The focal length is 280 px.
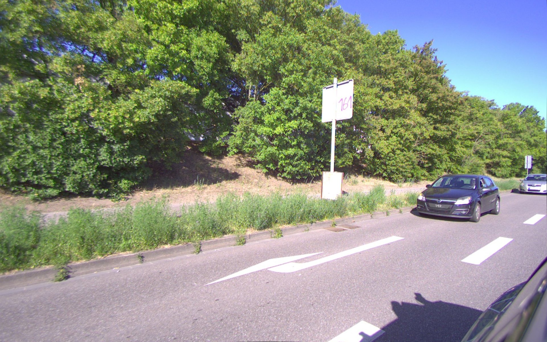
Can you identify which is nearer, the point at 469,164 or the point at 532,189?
the point at 532,189

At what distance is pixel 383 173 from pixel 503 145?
33.8m

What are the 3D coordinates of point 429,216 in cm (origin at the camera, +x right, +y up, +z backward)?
(531, -157, -941)

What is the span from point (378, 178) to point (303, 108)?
10886mm

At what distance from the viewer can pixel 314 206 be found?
7319mm

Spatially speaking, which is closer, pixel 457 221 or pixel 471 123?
pixel 457 221

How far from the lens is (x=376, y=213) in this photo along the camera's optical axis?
9.25 meters

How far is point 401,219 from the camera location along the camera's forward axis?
877cm

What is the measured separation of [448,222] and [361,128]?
34.8 ft

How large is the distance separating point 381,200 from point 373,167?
9978 millimetres

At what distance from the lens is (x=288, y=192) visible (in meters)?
12.6

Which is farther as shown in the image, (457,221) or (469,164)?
(469,164)

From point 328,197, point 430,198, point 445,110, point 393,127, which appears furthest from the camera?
point 445,110

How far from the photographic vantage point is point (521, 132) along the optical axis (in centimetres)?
4354

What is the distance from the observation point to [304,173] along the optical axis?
16.3 meters

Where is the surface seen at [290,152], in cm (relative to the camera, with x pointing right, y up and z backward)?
(101, 70, -1396)

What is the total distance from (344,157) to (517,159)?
4761 cm

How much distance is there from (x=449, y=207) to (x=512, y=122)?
49355 millimetres

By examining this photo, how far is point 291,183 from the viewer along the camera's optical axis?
14344 millimetres

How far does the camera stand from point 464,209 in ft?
28.0

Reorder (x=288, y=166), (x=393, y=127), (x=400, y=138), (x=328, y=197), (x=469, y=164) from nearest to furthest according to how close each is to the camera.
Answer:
(x=328, y=197), (x=288, y=166), (x=393, y=127), (x=400, y=138), (x=469, y=164)

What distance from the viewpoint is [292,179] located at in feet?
48.8

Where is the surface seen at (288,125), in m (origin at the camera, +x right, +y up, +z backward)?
(0.89, 1.89, -13.27)
